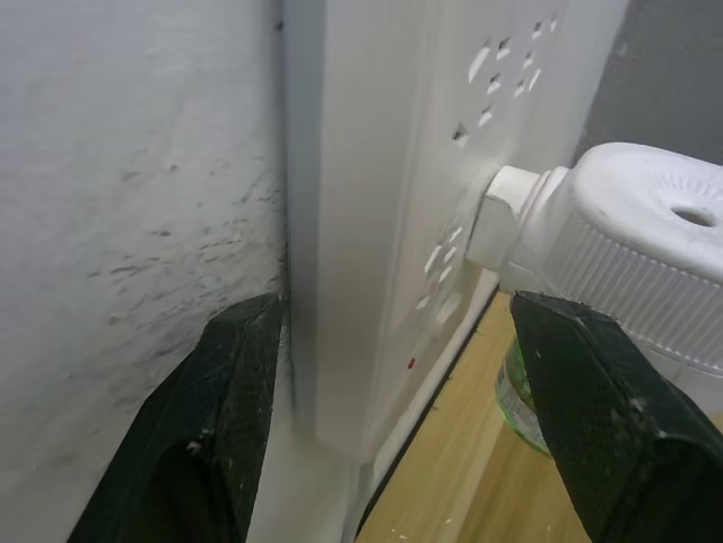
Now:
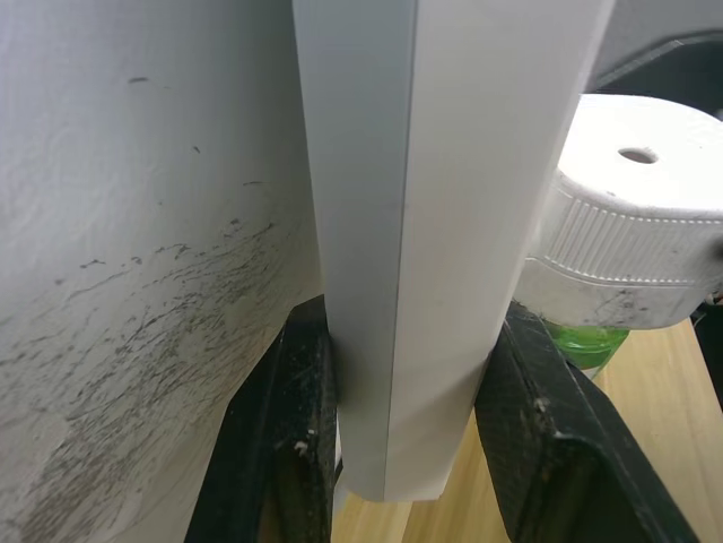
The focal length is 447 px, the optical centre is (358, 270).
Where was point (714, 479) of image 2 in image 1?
out of view
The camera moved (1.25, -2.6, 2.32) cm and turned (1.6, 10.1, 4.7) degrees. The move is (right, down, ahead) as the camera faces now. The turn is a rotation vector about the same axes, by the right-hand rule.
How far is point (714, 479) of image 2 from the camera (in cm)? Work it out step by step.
Same point in image 1: out of view, so can't triangulate
Depth by eye ~ 32.7 cm
